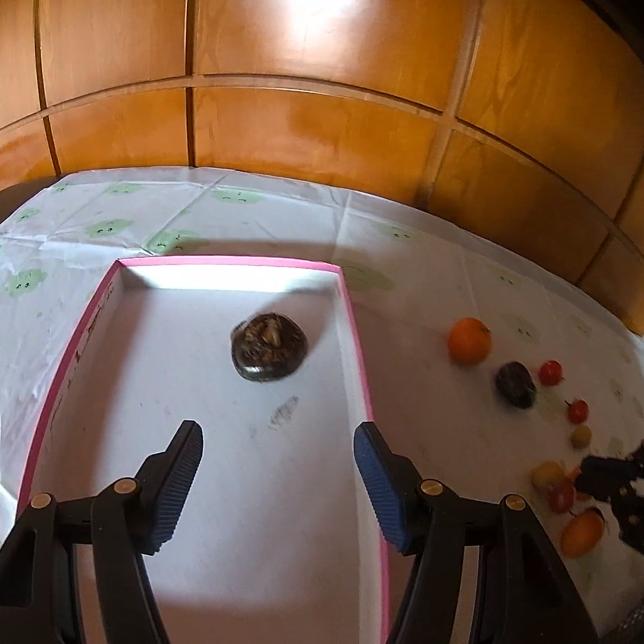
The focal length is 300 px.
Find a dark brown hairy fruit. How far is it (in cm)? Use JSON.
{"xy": [270, 347], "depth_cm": 18.1}
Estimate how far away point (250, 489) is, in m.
0.153
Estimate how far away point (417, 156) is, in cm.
34.4
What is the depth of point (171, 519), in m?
0.073
